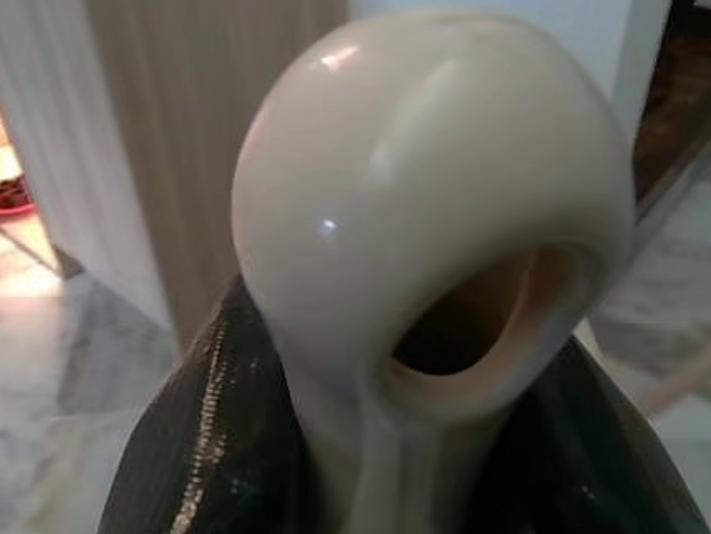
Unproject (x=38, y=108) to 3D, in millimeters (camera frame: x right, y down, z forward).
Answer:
(-483, -242, 999)

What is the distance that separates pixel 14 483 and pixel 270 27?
30.43 inches

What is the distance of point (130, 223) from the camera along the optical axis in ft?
3.233

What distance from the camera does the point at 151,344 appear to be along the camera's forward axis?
1.193 m

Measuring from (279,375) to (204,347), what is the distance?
1.1 centimetres

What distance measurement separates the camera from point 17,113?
106.4 centimetres

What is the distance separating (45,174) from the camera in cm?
112.0

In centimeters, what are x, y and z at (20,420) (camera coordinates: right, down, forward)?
(-53.9, 24.7, 106.8)

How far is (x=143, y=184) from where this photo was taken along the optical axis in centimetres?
92.4

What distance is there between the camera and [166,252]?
100.5cm

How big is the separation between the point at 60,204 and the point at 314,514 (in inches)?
47.41

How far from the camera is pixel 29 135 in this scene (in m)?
1.077

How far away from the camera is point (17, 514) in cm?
93.8

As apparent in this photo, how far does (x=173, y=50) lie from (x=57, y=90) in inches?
7.39

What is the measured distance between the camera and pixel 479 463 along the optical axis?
71 mm

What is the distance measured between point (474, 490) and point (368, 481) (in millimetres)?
17

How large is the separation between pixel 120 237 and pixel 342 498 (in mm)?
1042

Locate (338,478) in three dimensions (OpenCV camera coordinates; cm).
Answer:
(-0.2, 2.0, 6.6)
